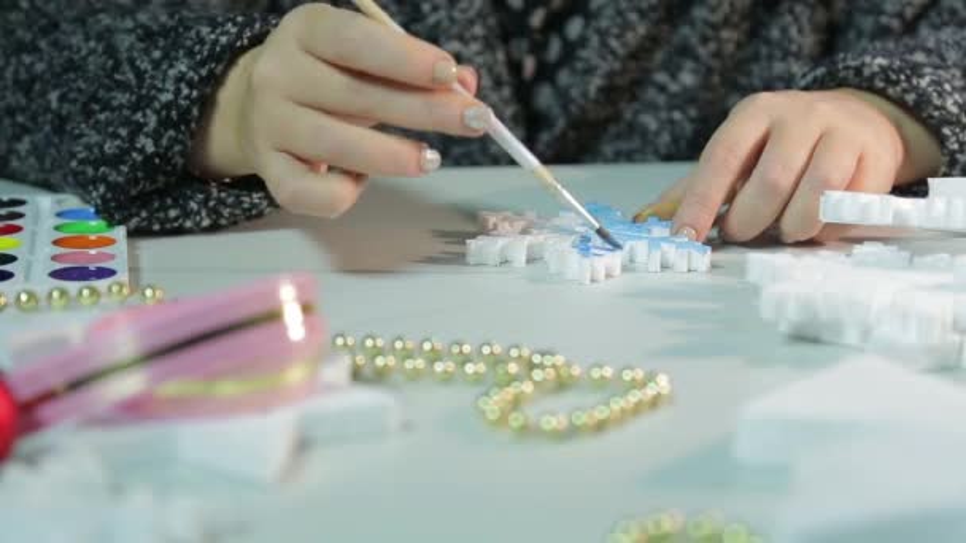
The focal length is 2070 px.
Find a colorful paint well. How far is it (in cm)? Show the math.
Location: (83, 273)
Opposite edges: (50, 275), (116, 272)
Apparent span = √((116 - 50)² + (275 - 272)²) = 66 px
Actual span ≈ 2.7 cm
Depth = focal length × actual span / apparent span = 2070 × 2.7 / 66 = 84.7 cm
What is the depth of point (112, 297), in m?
0.809
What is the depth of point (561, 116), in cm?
116.0
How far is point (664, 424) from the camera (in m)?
0.691
